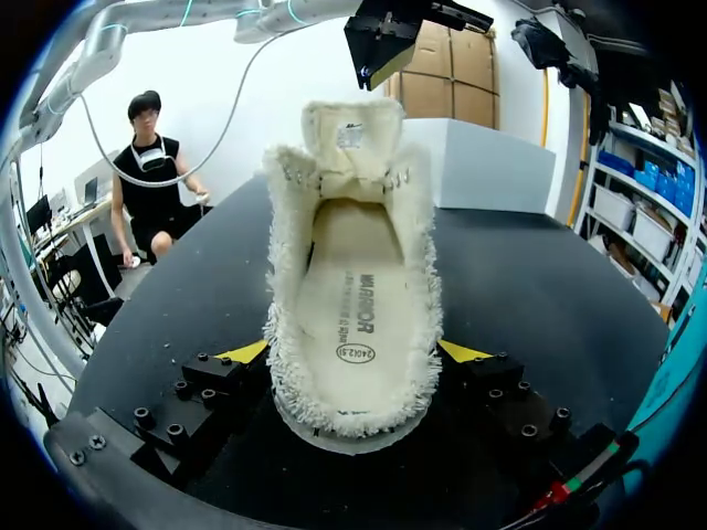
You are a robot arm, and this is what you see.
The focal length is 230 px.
Is it more than 200 cm from the camera to the spot at x=288, y=89? True or false? false
From where the camera sits, does the tongue seen at x=350, y=133 lie nearer than the insole seen at x=354, y=299? True or false? false
Along the viewing direction, how far away is the spot at x=492, y=319? (Unit: cm) 14.4 cm
